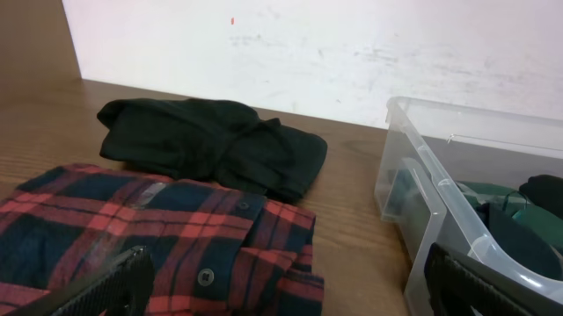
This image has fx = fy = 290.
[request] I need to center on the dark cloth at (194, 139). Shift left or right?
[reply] left
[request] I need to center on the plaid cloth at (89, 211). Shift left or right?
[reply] left
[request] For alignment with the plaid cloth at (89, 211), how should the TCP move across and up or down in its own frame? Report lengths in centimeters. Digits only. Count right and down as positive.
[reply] [-16.2, 7.2]
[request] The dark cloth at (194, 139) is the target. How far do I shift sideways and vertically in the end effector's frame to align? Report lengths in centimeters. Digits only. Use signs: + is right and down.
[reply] [-10.9, 6.1]
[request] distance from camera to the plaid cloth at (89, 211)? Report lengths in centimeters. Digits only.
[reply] 23.7
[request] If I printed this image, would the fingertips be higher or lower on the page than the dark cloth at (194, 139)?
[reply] lower
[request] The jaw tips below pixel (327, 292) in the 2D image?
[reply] no
